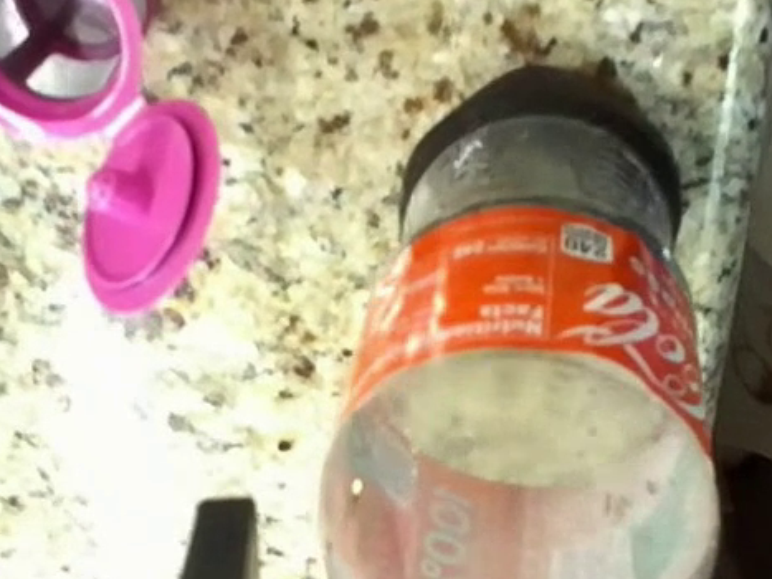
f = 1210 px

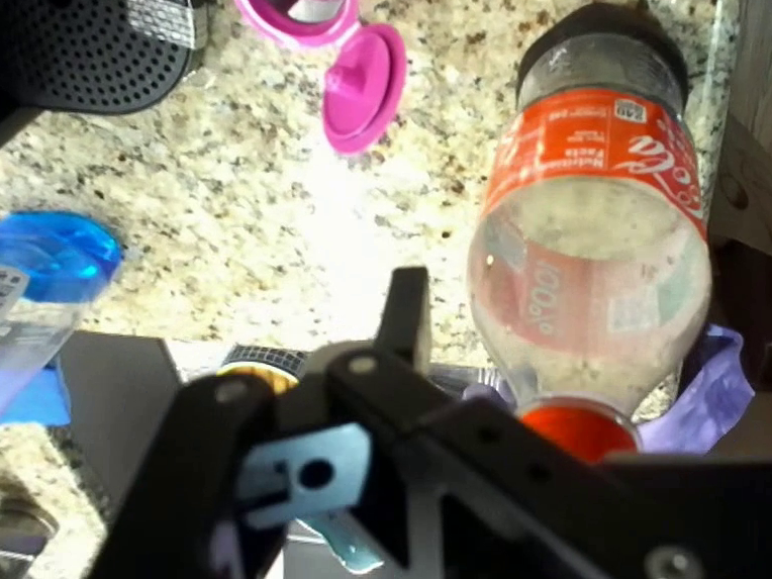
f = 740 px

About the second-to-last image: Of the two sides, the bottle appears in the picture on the right.
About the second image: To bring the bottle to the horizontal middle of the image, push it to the left.
